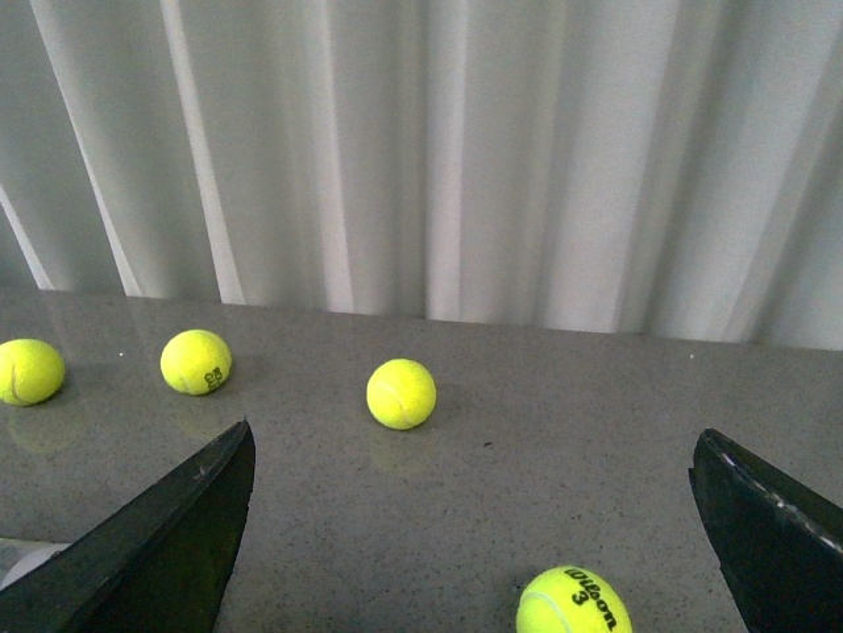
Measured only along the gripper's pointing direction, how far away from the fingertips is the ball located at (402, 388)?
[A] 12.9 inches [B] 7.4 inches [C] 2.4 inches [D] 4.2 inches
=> [A] 12.9 inches
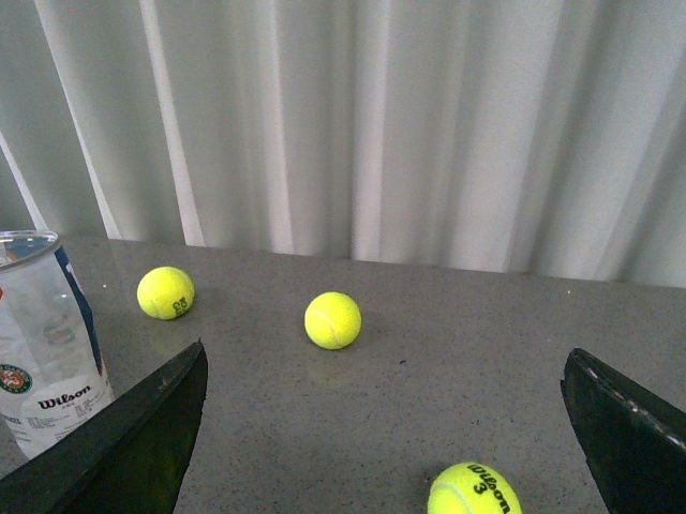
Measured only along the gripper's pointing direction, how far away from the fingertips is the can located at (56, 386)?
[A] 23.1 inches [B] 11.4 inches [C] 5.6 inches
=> [C] 5.6 inches
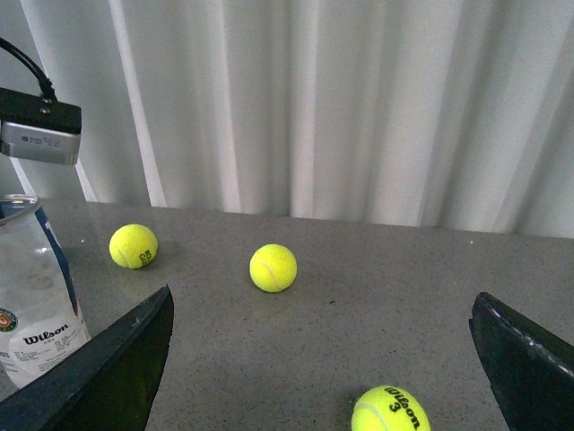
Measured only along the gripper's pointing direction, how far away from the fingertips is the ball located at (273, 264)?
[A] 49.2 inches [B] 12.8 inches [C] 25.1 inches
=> [B] 12.8 inches
